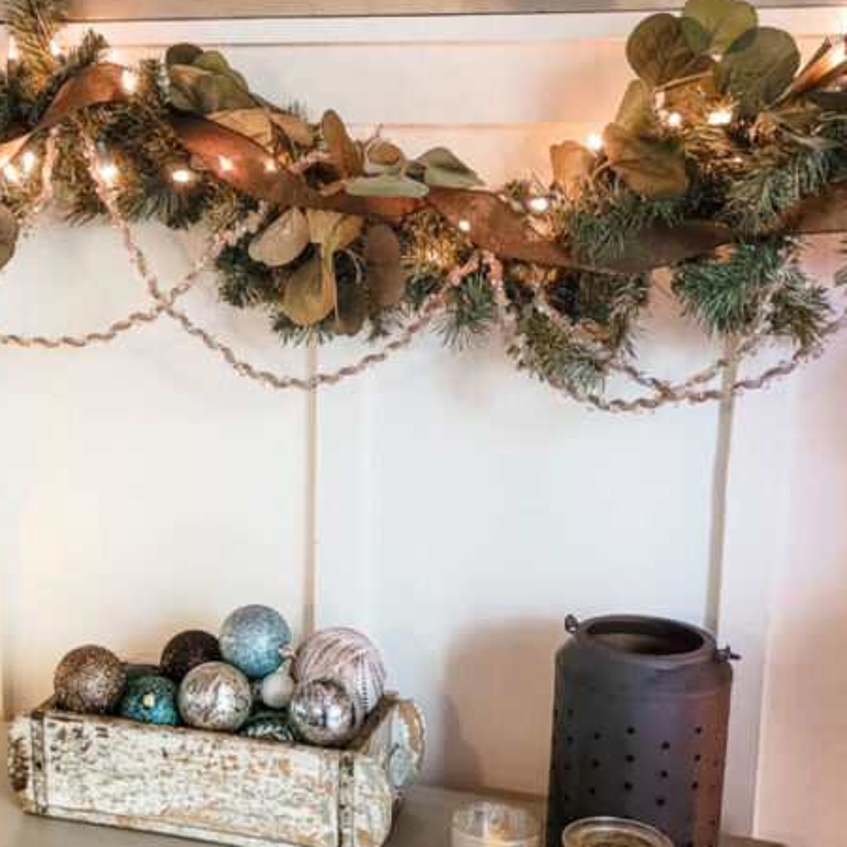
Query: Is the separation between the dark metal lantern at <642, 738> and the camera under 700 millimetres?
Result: No.
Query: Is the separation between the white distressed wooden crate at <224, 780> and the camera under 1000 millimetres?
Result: No.
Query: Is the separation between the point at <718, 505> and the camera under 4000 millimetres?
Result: Yes.
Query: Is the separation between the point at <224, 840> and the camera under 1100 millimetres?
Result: No.
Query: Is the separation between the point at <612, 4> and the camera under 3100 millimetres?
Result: Yes.
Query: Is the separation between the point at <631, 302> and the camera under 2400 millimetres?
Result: Yes.
